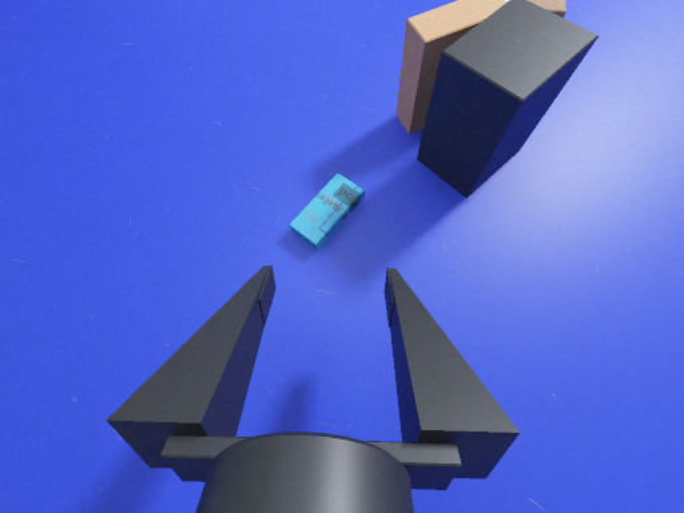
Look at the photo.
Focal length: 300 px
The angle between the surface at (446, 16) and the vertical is 90 degrees.
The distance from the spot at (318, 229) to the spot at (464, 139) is 117 millimeters.
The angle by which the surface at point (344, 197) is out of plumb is 89 degrees.
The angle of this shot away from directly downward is 21 degrees.
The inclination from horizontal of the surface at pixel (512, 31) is 0 degrees.
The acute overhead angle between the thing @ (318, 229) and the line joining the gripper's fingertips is 52 degrees.
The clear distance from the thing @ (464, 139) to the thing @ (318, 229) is 57 millimeters.
